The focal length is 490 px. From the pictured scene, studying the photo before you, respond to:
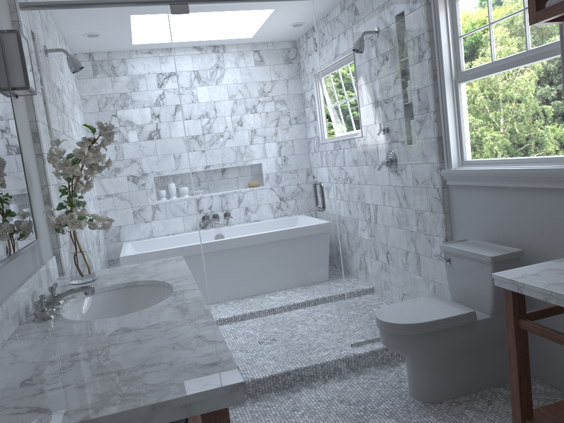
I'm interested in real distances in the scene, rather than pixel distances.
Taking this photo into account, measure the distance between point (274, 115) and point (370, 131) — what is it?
166 centimetres

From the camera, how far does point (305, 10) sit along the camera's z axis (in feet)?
23.6

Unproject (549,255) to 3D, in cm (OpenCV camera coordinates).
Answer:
(131, 21, 239)

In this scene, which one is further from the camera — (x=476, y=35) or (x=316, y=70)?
(x=476, y=35)

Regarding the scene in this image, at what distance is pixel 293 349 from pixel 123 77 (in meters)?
4.85

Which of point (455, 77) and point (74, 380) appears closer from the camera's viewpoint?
point (74, 380)

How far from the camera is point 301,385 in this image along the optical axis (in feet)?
9.35

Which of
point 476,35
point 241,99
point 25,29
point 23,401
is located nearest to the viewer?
point 23,401

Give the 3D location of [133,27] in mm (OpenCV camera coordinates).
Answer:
(-2229, -2759, 7336)

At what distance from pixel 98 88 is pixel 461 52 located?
576 cm

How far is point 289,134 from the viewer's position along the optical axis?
23.8 ft

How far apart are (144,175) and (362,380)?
4.83m

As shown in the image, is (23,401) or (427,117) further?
(427,117)

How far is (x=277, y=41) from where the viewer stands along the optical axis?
7781 millimetres

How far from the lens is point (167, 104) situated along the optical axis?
281 inches

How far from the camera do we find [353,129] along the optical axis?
687 cm

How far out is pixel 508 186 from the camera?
2549 mm

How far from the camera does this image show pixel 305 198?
7020 mm

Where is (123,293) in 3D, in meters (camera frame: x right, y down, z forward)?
(-0.69, 0.36, 2.11)

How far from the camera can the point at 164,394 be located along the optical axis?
1016 millimetres

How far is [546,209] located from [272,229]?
457 cm

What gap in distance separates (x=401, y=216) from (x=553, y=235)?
135 inches

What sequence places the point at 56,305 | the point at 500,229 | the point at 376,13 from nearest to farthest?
the point at 56,305 < the point at 500,229 < the point at 376,13
